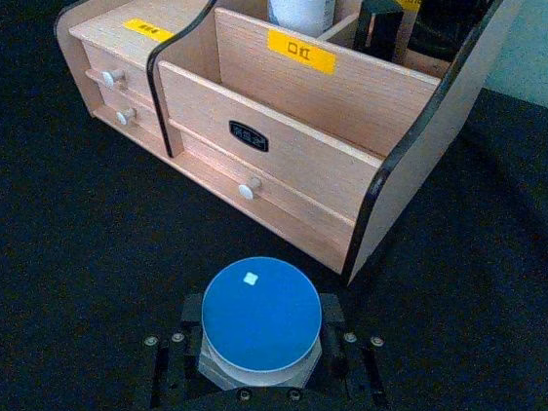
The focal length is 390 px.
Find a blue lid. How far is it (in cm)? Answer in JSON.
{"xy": [261, 308], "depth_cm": 15.0}
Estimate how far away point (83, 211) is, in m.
0.29
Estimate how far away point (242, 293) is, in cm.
15.3
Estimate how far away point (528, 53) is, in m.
0.33
